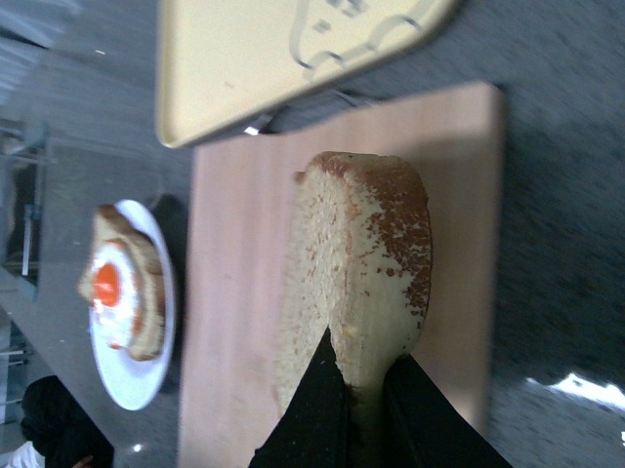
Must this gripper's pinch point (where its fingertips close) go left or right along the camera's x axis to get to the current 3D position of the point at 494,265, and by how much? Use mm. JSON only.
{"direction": "right", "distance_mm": 65}

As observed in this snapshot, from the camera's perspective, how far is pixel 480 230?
0.150 metres

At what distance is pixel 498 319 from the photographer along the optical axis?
0.157m

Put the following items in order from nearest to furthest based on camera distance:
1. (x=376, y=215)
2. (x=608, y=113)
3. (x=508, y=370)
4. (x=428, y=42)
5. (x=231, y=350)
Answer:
(x=376, y=215), (x=608, y=113), (x=508, y=370), (x=428, y=42), (x=231, y=350)

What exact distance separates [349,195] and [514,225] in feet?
0.343

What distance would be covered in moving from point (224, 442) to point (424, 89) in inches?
10.51

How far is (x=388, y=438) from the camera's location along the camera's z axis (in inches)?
2.75

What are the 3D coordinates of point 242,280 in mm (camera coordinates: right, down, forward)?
(-48, 28, 265)

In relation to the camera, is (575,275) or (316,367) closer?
(316,367)

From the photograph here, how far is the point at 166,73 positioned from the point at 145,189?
12.7 centimetres

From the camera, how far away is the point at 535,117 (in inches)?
5.85

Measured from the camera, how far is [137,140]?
0.454 m

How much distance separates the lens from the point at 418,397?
0.228 ft

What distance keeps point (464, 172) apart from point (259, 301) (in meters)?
0.151

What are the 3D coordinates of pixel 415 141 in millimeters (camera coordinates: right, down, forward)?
(45, -43, 172)

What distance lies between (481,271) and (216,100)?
258mm

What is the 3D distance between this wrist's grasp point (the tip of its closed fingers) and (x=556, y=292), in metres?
0.092

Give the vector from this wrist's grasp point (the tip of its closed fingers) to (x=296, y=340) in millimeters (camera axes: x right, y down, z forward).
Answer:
(-14, 15, 43)

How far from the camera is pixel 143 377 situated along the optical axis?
37.0 centimetres

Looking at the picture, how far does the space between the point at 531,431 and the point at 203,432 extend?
24.2 centimetres

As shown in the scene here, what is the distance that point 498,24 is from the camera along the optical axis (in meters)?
0.161

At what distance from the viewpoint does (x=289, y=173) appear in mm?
233

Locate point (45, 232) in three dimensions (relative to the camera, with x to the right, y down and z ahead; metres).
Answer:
(-0.565, -0.013, 0.814)

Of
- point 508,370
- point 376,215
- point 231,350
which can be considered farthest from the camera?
point 231,350

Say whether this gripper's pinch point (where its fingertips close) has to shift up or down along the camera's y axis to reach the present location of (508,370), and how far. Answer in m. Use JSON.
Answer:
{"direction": "down", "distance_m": 0.030}

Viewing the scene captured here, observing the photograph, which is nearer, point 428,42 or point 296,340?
point 296,340
